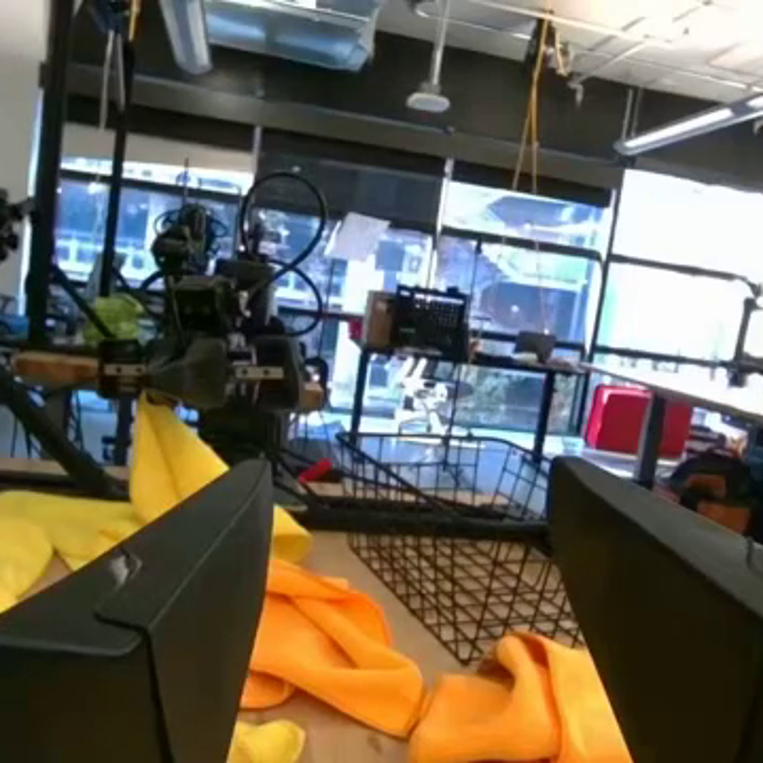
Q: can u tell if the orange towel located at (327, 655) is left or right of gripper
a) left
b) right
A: a
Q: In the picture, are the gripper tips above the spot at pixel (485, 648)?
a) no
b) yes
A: b
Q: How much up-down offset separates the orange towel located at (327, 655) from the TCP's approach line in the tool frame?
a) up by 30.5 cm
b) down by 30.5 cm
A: b
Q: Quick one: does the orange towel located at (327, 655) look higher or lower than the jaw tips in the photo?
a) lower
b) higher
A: a
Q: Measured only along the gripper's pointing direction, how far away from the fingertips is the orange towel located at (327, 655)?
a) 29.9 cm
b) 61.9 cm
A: a
